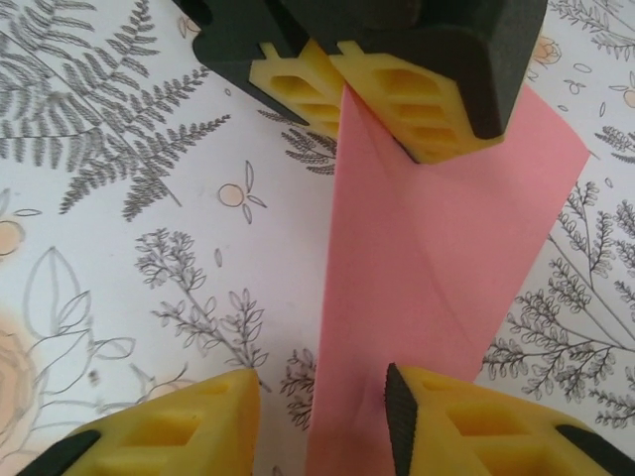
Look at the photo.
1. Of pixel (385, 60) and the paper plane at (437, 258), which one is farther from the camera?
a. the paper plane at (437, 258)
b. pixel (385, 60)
a. the paper plane at (437, 258)
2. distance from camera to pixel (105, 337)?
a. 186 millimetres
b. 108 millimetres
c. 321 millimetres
b. 108 millimetres
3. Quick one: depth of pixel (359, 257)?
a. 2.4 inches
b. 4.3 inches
b. 4.3 inches
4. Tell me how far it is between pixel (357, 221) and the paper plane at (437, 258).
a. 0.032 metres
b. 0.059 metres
a. 0.032 metres
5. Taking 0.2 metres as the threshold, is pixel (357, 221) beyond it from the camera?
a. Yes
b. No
b. No
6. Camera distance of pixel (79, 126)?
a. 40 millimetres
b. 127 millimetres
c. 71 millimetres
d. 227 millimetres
b. 127 millimetres
